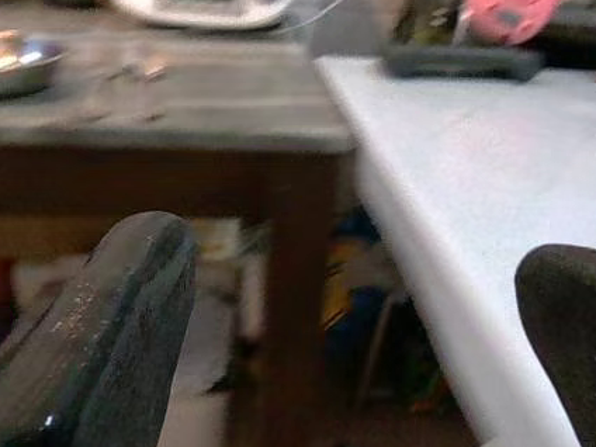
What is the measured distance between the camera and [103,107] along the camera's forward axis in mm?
495

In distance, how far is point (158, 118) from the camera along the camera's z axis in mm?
480

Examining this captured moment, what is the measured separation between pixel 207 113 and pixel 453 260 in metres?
0.28

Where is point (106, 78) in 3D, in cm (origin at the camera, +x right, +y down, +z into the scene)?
(-18.8, -14.3, 56.7)

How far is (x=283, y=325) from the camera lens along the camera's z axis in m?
0.60

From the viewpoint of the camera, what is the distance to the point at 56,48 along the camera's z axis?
0.55m

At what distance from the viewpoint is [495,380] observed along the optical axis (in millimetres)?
221

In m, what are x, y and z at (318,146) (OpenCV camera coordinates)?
(0.017, -0.064, 0.475)

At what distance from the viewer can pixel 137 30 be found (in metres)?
0.80

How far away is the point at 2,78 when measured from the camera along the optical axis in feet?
1.54

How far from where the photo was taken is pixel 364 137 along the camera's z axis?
0.48m

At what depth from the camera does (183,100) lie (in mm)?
528

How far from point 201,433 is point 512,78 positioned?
2.401ft

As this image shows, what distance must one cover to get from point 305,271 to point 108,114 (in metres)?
0.23

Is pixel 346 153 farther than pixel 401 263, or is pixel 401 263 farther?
pixel 346 153

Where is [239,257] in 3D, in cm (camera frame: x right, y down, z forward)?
(-11.1, 6.6, 110.6)

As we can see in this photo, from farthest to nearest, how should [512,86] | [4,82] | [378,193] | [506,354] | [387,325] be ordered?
[387,325] > [512,86] > [4,82] > [378,193] > [506,354]

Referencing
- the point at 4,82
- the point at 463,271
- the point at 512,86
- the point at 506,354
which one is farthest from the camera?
the point at 512,86

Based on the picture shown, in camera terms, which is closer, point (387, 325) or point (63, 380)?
point (63, 380)

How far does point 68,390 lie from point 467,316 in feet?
0.72

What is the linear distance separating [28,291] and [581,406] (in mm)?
1094

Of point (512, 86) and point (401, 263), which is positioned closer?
point (401, 263)

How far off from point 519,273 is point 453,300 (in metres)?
0.17
